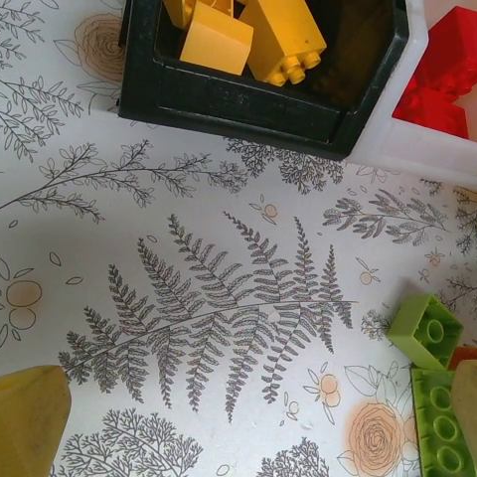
(1) If this photo were mirrored side-to-side, on which side of centre would the green brick at (444,454) be: left or right?
Solution: Left.
(2) Does the left side of the frame lie nearer to the green brick at (444,454) than the right side does?
Solution: No.
(3) Which side of the image centre is crowded by the green lego at (424,330), left or right?
Solution: Right.
(4) Which way, right or left, should a helper shove the green lego at (424,330), as seen by the camera, so the gap between it and the gripper grows?
Solution: Right.
(5) If you faced the camera, which of your ears, right or left, would be nearer to the black bin at (316,116)?
Solution: Left.
